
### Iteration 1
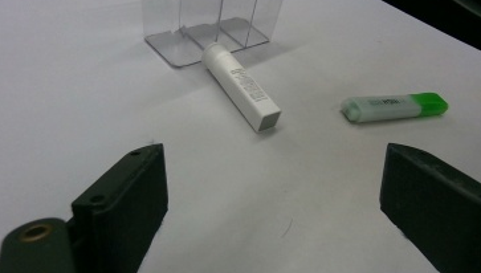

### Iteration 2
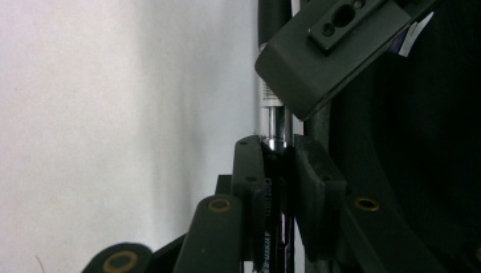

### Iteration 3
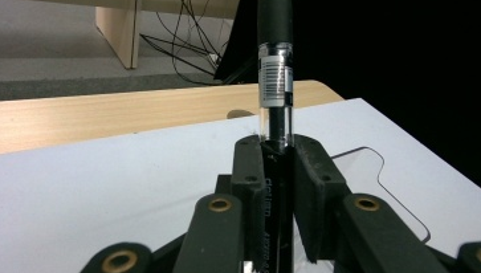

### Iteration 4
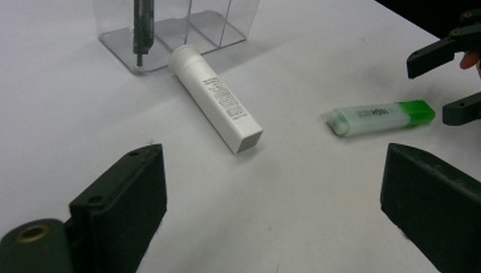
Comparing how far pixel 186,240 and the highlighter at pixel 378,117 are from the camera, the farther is the highlighter at pixel 378,117.
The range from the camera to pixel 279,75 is 26.7 cm.
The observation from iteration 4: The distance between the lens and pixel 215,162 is 18.6 cm.
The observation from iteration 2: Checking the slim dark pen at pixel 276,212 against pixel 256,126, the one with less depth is the slim dark pen at pixel 276,212.
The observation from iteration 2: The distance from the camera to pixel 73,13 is 13.2 cm.
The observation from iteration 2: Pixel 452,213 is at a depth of 22.4 cm.
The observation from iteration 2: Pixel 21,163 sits 12.1 cm from the camera.
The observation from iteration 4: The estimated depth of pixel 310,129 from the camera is 23.0 cm.
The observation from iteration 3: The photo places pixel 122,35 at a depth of 158.2 cm.
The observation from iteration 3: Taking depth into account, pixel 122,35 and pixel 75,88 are 40.6 cm apart.
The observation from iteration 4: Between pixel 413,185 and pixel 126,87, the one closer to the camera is pixel 413,185.
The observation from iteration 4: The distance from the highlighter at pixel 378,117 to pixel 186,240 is 18.4 cm.
